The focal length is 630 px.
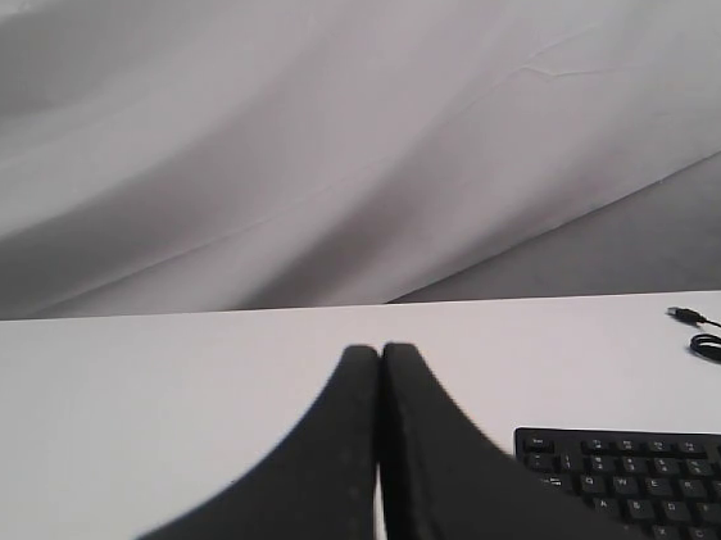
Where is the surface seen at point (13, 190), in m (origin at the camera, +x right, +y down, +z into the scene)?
(-0.394, -0.091, 0.731)

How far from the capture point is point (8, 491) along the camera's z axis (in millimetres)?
437

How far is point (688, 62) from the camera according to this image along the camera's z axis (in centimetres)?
60.0

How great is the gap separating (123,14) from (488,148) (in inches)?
15.54

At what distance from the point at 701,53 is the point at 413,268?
364 millimetres

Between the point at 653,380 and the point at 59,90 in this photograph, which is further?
the point at 59,90

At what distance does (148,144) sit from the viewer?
2.290 feet

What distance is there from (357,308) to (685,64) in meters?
0.393

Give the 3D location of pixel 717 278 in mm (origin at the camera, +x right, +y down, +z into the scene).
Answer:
(392, 10, 691)

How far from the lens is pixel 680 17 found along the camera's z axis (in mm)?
581

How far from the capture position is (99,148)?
71.0 cm

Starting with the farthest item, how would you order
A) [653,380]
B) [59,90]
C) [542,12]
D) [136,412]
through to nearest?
1. [59,90]
2. [542,12]
3. [136,412]
4. [653,380]

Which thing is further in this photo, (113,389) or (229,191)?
(229,191)

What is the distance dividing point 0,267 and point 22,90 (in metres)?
0.220

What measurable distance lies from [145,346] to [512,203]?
1.316ft

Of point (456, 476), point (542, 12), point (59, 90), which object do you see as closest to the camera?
point (456, 476)

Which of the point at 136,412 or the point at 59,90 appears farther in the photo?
the point at 59,90

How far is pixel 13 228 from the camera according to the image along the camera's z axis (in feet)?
2.458

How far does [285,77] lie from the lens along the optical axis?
0.643 m

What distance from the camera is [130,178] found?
718 mm

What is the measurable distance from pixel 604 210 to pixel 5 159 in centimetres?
66.5

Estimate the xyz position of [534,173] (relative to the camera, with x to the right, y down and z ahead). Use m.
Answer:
(0.185, -0.102, 0.666)

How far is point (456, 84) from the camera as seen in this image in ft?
2.054
